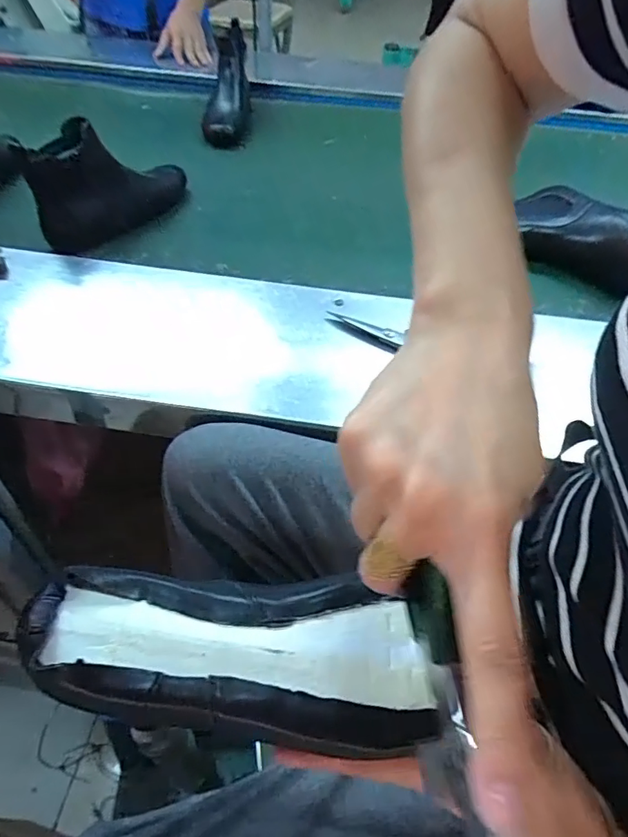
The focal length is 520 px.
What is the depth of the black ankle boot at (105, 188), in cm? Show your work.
Edge pixels: (45, 240), (184, 171)
Physical size ≈ 22.7 cm
Apparent size = √((184 − 45)² + (240 − 171)²) = 155 px
Depth = focal length × physical size / apparent size = 520 × 22.7 / 155 = 76.2 cm
